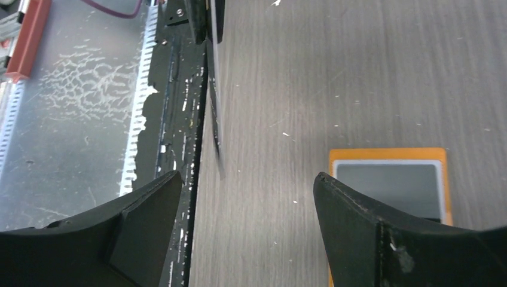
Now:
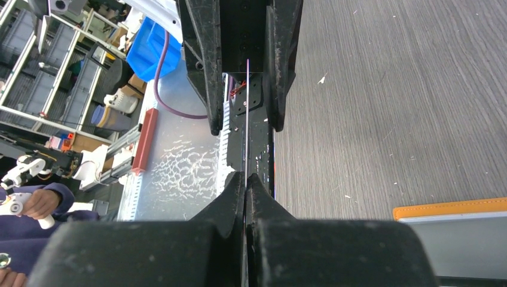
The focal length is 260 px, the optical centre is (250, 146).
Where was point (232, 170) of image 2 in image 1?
[154, 90]
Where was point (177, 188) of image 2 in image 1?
[78, 105]
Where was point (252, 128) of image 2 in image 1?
[184, 44]
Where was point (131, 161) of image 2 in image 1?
[6, 63]
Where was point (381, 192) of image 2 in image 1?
[320, 133]
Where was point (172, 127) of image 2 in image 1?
[73, 26]
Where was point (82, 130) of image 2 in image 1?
out of view
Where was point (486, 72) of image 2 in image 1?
[441, 27]
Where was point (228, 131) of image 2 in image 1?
[153, 43]
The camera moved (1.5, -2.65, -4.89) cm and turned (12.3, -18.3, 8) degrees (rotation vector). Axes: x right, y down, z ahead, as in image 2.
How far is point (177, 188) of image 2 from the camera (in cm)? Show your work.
In image 1: (78, 105)
Lens distortion: small
With the camera's turn undone = (78, 105) rotated by (-12.3, 18.3, -8) degrees = (180, 179)
Shift in y = 179 - 188 = -9 px, too small to triangulate
Depth by eye ~ 59.6 cm
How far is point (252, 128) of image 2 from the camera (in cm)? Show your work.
In image 1: (184, 44)
Lens distortion: small
With the camera's turn undone = (184, 44) rotated by (-12.3, 18.3, -8) degrees = (261, 110)
Shift in y = 110 - 128 = -18 px
Pixels from centre = 110 - 146 = -36 px
Depth = (focal length * move down - pixels from centre * move ahead) / shift = (260 * (-2.65) - (-36) * (-4.89)) / (-18) = (-689 - 176.04) / (-18) = -865.04 / (-18) = 48.1 cm
